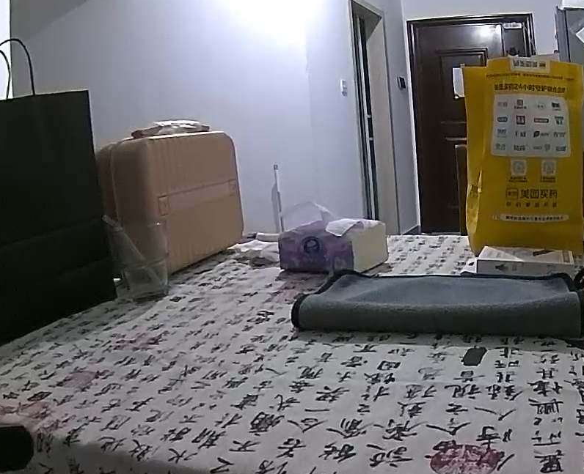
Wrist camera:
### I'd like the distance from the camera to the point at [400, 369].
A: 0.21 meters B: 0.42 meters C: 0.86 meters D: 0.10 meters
B

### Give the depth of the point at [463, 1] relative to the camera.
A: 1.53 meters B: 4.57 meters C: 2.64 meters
B

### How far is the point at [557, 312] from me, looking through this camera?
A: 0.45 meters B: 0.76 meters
A

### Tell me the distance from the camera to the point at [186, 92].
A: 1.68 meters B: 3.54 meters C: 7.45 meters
B

